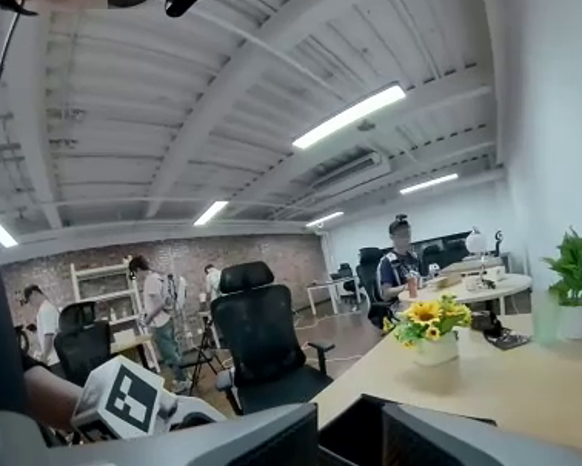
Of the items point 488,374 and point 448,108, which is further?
point 448,108

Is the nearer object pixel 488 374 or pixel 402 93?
pixel 488 374

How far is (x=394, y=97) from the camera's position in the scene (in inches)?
70.71

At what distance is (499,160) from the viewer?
327.0cm

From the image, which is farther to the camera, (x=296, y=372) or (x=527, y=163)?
(x=527, y=163)

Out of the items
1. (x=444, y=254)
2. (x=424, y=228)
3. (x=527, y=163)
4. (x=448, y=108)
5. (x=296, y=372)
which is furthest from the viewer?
(x=424, y=228)

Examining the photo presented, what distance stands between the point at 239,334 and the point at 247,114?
2435mm

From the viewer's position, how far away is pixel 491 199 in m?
3.515

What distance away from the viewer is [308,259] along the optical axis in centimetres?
551.6

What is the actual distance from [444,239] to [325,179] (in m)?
2.619

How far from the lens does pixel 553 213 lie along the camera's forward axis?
1.205 metres

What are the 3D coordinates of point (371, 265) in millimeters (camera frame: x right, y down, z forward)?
(868, 333, 2406)

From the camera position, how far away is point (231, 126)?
291.8 cm

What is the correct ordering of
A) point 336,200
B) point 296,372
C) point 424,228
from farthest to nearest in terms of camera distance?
point 336,200, point 424,228, point 296,372

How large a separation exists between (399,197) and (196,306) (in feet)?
15.667

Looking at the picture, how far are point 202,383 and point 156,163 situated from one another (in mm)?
3000

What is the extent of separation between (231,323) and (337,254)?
4.163m

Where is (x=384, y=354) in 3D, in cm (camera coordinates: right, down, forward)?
(28.3, 37.8, 61.8)

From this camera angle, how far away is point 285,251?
549.8cm

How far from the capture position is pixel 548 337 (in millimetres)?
314

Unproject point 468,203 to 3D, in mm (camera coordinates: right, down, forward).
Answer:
(3404, -758, 3800)

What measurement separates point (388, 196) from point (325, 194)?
53.39 inches

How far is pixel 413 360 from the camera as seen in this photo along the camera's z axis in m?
0.513
